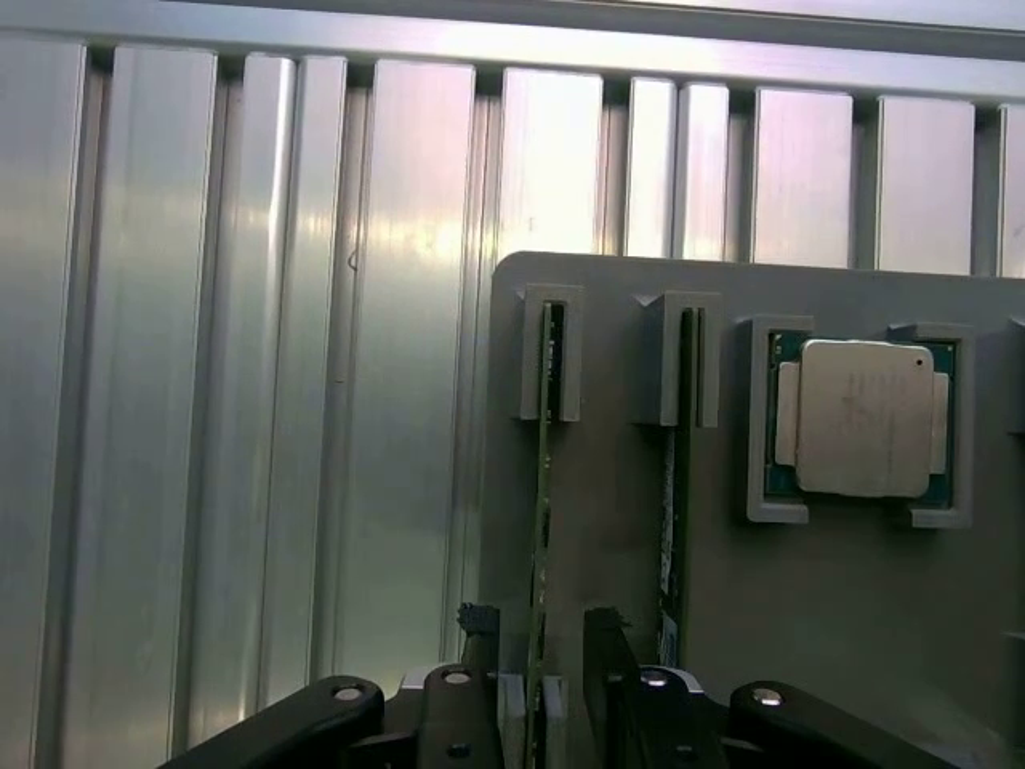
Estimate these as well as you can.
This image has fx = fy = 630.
The distance between the lens and the ram is 0.164m.
In reality, the square silver-topped processor chip is 0.038m wide.
The distance between the lens and the grey holder is 0.182m.
The straight-line distance between the ram at (545, 465) and the square silver-topped processor chip at (865, 418) is 0.090m.
The range from the camera to the square silver-topped processor chip is 0.173m.
